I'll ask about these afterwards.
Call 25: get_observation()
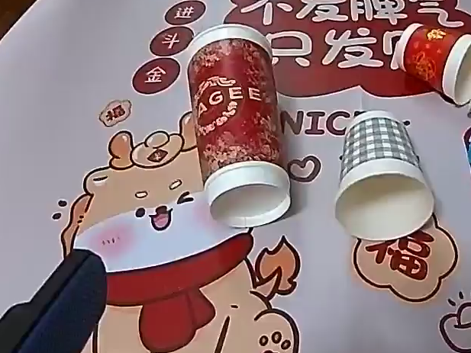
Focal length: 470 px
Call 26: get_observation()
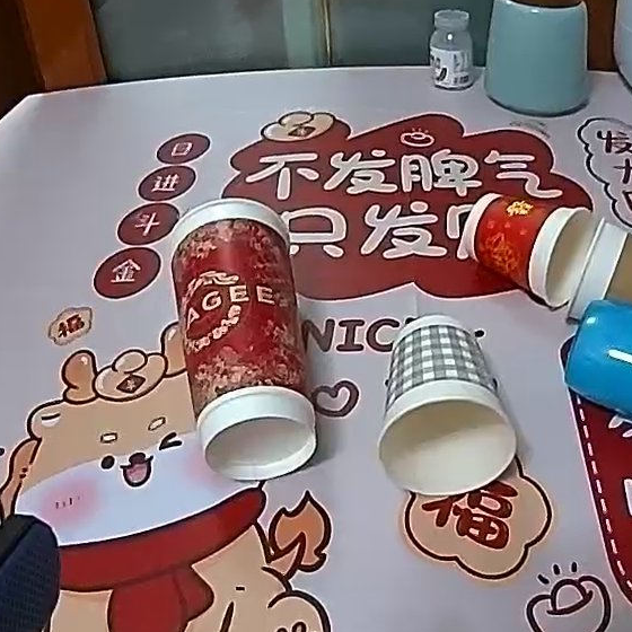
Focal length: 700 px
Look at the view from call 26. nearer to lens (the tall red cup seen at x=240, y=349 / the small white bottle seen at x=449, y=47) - the tall red cup
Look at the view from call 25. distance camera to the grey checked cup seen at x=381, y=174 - 0.311 meters
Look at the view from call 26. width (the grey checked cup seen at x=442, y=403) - 0.063 meters
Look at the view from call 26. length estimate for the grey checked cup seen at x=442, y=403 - 0.098 meters
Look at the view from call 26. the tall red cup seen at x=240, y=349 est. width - 0.070 meters
